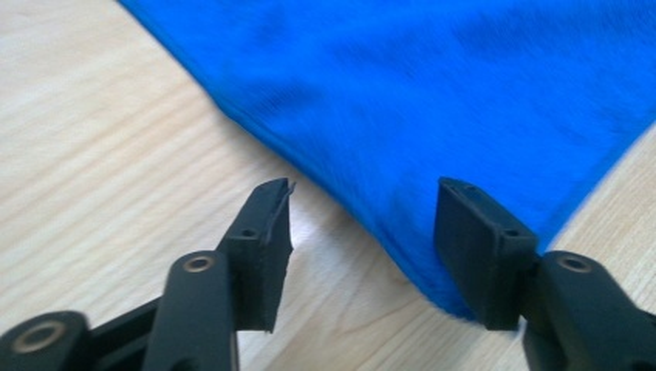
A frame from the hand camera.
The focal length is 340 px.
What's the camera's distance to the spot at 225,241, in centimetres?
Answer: 7.2 cm
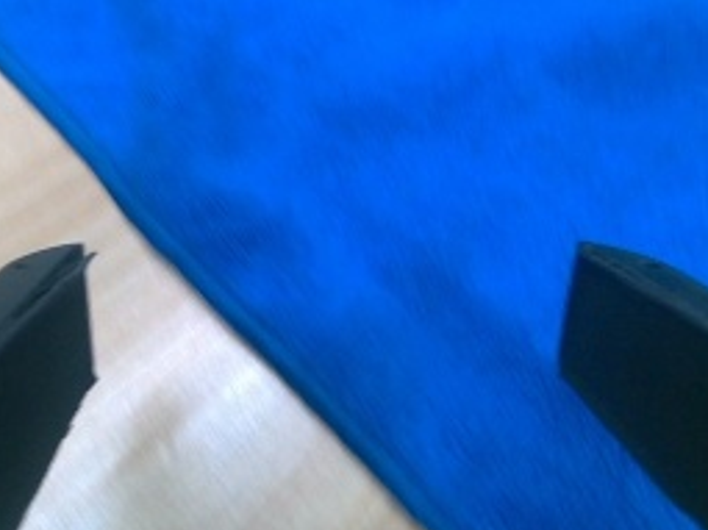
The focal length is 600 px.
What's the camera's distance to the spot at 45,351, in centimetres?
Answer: 7.4 cm
